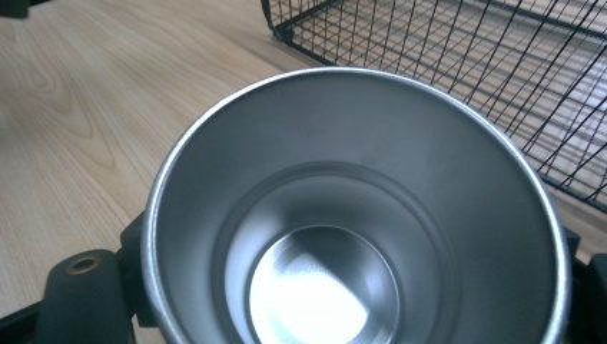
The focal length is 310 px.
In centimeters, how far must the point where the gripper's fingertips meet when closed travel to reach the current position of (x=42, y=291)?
15.7

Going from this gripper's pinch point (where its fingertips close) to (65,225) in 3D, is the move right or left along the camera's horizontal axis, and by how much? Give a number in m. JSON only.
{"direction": "left", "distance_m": 0.147}

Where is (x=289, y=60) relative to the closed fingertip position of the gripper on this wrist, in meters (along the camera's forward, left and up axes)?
(0.163, 0.020, 0.104)

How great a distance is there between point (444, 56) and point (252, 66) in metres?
0.17

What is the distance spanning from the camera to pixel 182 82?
26.1cm

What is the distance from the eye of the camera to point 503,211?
0.223 ft

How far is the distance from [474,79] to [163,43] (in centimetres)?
28.3

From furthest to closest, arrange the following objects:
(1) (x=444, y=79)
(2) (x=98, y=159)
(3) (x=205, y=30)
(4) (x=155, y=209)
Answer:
1. (3) (x=205, y=30)
2. (1) (x=444, y=79)
3. (2) (x=98, y=159)
4. (4) (x=155, y=209)

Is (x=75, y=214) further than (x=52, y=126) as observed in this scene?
No

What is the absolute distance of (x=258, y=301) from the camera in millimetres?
97

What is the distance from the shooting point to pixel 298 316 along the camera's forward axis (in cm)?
9.8

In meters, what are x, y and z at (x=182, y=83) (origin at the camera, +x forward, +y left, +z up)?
(0.259, 0.101, 0.073)

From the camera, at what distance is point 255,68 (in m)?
0.27

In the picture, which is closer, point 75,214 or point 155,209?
point 155,209

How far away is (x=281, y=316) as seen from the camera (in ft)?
0.32

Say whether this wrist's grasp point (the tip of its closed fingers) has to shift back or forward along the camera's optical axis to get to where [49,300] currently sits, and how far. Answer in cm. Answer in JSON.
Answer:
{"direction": "back", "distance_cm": 6.4}

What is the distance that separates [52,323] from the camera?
4.5cm

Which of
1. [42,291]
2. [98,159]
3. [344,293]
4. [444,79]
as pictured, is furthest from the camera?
[444,79]

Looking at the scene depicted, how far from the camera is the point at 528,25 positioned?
0.30 m

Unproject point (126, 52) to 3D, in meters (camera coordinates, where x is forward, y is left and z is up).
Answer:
(0.293, 0.167, 0.113)

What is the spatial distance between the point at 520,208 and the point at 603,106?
0.24 m

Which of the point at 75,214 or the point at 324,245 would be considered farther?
the point at 75,214

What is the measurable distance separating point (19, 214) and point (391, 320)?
0.712 feet

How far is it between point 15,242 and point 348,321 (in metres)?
0.19

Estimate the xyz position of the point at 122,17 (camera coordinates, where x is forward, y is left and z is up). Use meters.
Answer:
(0.336, 0.196, 0.167)

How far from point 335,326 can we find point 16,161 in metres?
0.24

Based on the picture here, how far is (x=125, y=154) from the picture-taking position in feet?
0.70
